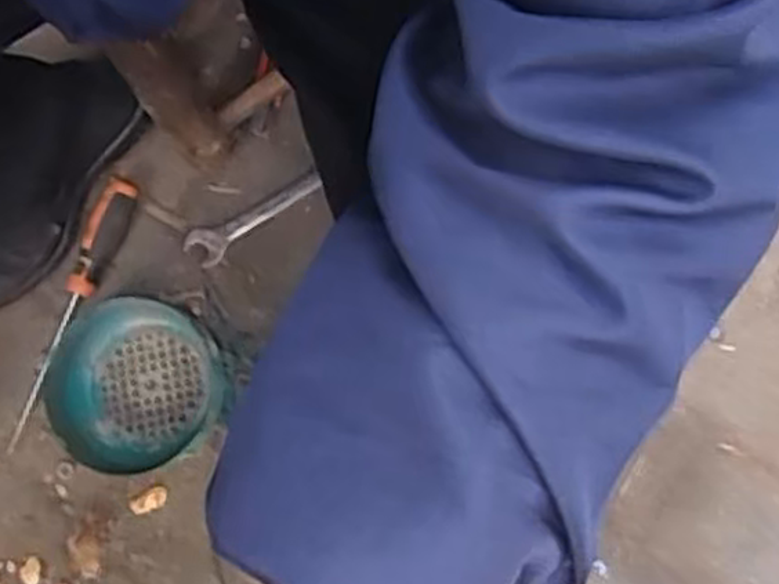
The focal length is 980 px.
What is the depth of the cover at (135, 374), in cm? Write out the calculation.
Edge pixels: (42, 386), (227, 386)
Real span across the view ≈ 16.2 cm
Apparent span = 227 − 42 = 185 px
Distance from the camera = focal length × real span ÷ apparent span = 980 × 16.2 ÷ 185 = 85.8 cm
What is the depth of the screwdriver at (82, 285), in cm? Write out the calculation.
Edge pixels: (137, 186), (4, 454)
Real span across the view ≈ 26.8 cm
Apparent span = √((137 − 4)² + (454 − 186)²) = 299 px
Distance from the camera = focal length × real span ÷ apparent span = 980 × 26.8 ÷ 299 = 87.8 cm
